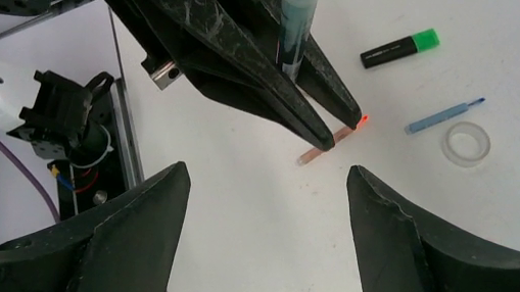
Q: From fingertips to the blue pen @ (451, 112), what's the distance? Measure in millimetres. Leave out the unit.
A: 408
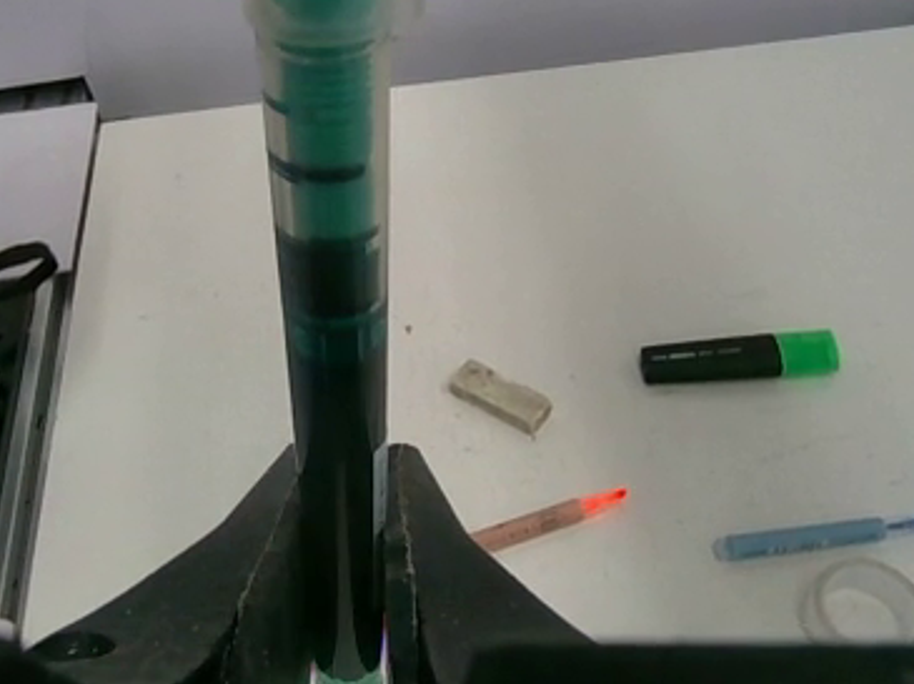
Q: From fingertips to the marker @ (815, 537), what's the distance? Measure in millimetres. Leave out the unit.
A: 387
